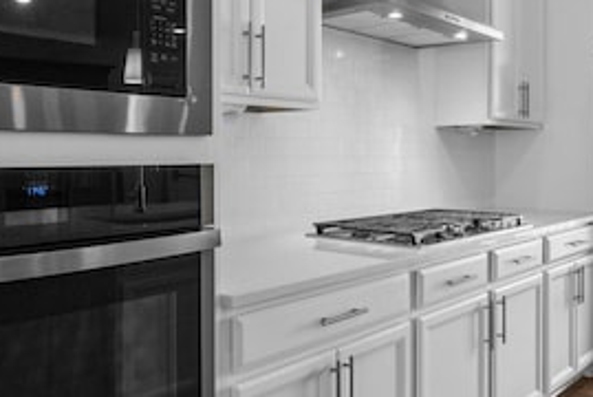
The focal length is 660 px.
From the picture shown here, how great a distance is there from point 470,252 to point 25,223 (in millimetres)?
1717

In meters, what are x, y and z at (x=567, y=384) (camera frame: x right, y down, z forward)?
(1.37, 0.93, 3.28)

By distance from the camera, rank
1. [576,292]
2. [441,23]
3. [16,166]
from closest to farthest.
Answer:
[16,166], [441,23], [576,292]

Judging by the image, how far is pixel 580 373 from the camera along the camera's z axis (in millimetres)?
3432

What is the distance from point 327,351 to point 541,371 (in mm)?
1591

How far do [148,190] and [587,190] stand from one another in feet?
9.75

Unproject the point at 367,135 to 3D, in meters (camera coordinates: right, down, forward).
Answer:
(0.33, -0.29, 3.01)

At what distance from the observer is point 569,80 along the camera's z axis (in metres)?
3.57

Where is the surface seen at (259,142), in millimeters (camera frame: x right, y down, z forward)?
(-134, -217, 2496)

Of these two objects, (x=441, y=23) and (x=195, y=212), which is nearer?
(x=195, y=212)

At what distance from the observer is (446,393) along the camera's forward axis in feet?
7.66

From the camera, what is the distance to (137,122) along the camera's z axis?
4.11ft

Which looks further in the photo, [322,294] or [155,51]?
[322,294]

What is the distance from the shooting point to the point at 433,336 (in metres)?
2.24

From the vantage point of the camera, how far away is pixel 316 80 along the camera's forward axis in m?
2.13

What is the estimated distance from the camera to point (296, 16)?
206 centimetres

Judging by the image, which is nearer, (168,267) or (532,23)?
(168,267)

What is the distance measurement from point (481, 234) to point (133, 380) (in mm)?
1600

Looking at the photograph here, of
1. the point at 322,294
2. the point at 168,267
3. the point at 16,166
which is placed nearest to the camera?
the point at 16,166

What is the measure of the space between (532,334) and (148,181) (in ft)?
7.23

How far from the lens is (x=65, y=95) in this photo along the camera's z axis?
1.15 metres

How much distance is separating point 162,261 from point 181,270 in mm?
58

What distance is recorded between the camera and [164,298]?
133 cm
